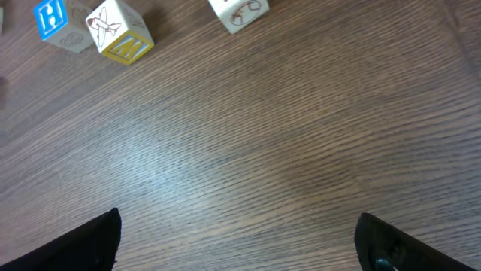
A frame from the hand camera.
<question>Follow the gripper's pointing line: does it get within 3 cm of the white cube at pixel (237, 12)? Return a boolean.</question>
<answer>False</answer>
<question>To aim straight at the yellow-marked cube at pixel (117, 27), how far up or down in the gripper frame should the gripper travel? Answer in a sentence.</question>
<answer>Go 6.9 cm up.</answer>
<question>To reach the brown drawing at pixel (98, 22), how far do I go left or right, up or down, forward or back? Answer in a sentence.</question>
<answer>That's 10.2 cm left, 7.2 cm up and 11.9 cm forward.</answer>
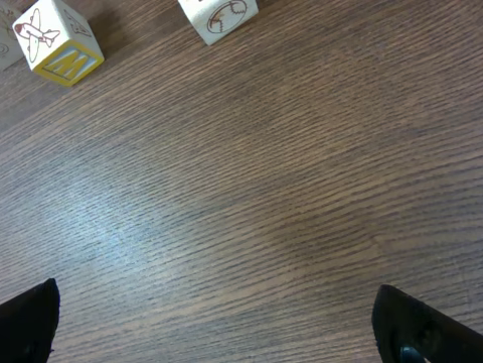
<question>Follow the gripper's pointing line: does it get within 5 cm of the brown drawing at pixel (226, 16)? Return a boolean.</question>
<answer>False</answer>
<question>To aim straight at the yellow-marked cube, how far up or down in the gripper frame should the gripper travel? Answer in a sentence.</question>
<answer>Go 7.0 cm up.</answer>
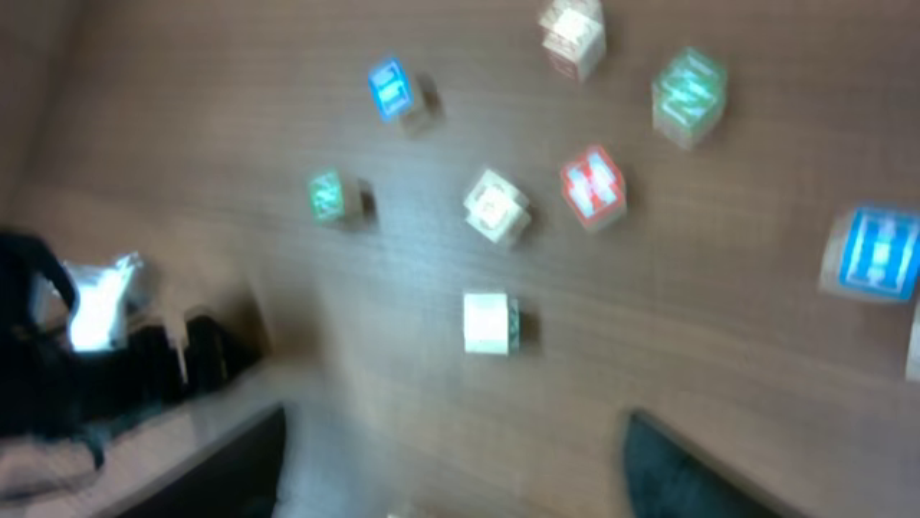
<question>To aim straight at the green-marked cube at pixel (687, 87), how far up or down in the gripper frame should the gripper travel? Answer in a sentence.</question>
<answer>Go 4.9 cm up.</answer>
